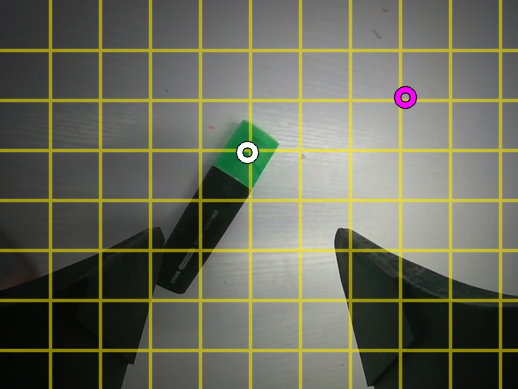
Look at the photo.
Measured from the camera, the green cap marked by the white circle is one hundred seventy-nine millimetres away.
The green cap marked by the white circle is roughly twenty-five millimetres across.
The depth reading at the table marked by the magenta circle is two hundred twenty-nine millimetres.
